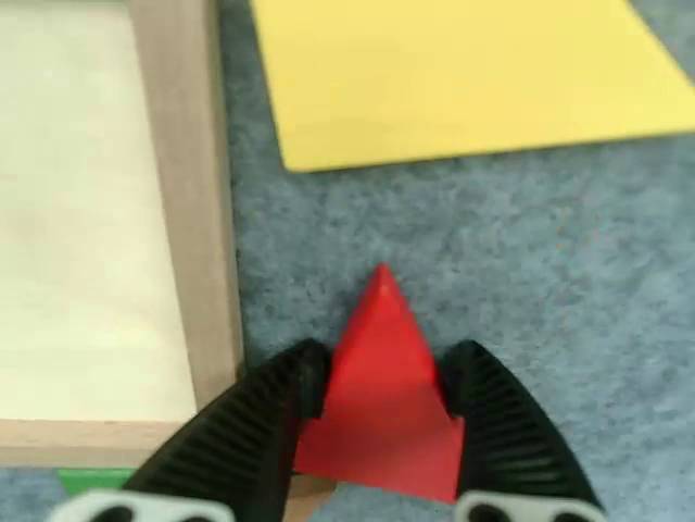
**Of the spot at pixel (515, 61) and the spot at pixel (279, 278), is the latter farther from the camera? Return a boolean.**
True

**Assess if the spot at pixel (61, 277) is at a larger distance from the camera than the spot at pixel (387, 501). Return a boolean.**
False

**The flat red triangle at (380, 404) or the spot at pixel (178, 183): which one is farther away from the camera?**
flat red triangle at (380, 404)

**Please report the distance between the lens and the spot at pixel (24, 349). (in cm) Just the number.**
11.3

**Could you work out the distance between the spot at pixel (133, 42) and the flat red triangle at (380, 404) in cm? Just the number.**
8.5

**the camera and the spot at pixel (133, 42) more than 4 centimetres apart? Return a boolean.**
True

